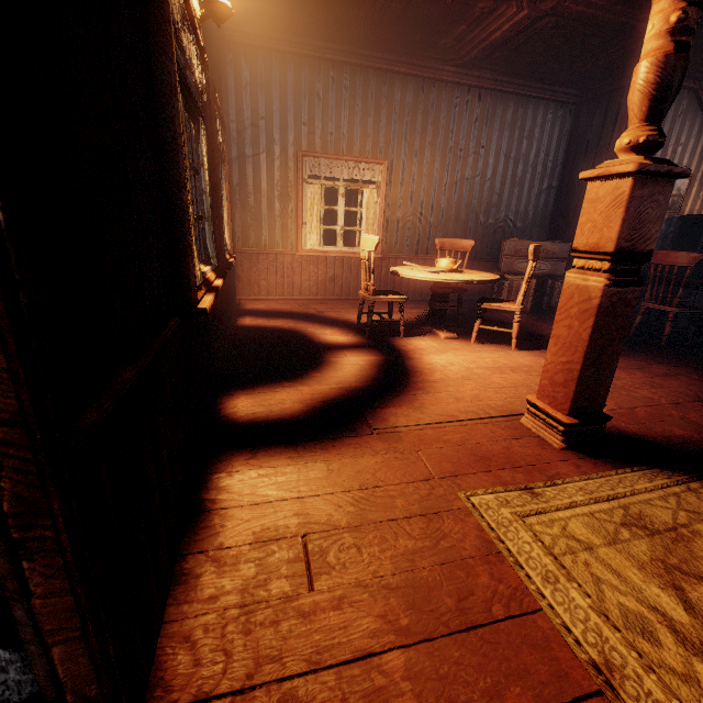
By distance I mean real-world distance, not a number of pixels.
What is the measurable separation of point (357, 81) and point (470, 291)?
4.32 metres

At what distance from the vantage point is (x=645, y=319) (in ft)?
21.2

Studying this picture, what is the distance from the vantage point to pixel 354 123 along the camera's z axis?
590 centimetres

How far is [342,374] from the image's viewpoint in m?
3.26

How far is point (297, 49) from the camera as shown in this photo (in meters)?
5.30

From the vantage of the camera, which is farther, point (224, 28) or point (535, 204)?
point (535, 204)

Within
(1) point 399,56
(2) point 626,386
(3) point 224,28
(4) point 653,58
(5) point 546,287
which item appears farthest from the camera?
(5) point 546,287

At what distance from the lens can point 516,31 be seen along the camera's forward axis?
4.81 m

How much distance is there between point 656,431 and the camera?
254cm

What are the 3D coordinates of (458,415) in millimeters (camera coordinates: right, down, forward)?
(785, 471, 2576)

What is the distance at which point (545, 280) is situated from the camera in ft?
21.4

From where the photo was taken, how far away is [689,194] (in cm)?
655

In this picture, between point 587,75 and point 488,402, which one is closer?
point 488,402

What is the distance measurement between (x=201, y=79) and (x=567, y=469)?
3441 mm

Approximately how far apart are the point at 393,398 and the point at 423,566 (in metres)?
1.50

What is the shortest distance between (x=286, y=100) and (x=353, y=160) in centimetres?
135

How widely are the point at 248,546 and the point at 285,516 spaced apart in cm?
21

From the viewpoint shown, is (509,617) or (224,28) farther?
(224,28)

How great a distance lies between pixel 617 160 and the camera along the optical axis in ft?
6.21

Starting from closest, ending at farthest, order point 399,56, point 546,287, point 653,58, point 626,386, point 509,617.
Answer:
point 509,617
point 653,58
point 626,386
point 399,56
point 546,287

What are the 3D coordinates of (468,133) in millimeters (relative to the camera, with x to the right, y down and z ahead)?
(2139, -3986, 6426)

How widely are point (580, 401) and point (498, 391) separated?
2.85 ft

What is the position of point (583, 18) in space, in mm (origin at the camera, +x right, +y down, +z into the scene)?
(2941, -4220, 4449)
